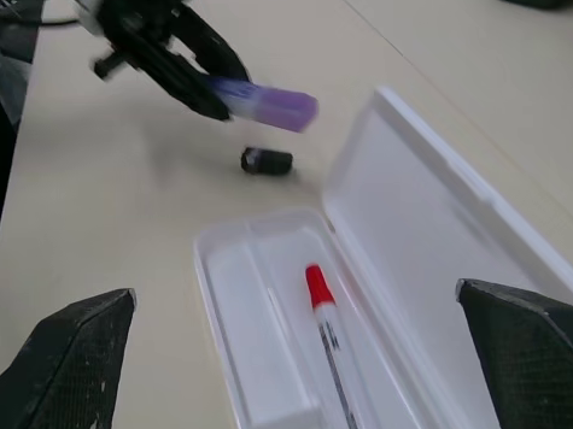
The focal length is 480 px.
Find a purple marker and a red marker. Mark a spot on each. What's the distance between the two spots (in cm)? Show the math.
Purple marker: at (286, 110), depth ≈ 28.4 cm
Red marker: at (348, 378), depth ≈ 23.8 cm
Difference across the image ≈ 15.0 cm
Depth difference = 28.4 − 23.8 = 4.6 cm
Distance = √(difference across the image² + depth difference²) = √(15.0² + 4.6²) = 15.7 cm
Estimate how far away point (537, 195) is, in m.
0.342
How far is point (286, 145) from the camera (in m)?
0.393
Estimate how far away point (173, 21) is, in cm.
31.1
